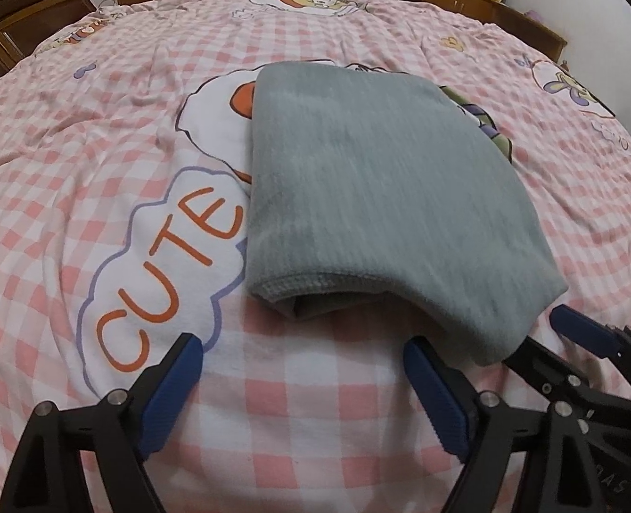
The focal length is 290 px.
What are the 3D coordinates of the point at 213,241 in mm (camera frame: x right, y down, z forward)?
(-47, -7, 128)

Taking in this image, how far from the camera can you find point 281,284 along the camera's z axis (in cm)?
9.6

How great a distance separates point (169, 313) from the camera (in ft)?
0.362

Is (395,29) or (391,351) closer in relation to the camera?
(391,351)

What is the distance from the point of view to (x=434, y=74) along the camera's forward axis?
0.322m

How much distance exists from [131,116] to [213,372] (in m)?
0.277

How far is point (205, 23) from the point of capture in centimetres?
36.5

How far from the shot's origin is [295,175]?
0.120 metres

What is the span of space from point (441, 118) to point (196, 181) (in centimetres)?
16.8

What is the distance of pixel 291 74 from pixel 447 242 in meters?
0.163

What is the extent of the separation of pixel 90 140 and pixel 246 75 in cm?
18.5

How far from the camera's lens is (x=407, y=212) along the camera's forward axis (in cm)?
11.5

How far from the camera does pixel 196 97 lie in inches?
9.44

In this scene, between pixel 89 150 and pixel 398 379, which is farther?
pixel 89 150

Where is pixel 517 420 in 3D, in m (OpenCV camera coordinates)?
(0.058, 0.046, 0.057)

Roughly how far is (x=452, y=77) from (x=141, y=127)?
0.404m

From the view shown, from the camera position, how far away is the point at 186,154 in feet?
0.521

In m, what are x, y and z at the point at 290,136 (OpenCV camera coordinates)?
(-0.012, -0.062, 0.139)

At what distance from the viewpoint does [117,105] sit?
24.7 cm

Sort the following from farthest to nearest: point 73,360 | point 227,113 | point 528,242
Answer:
point 227,113
point 528,242
point 73,360

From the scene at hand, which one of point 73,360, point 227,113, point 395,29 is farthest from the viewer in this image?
point 395,29

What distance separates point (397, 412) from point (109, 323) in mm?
135

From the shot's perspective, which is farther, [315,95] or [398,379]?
[315,95]
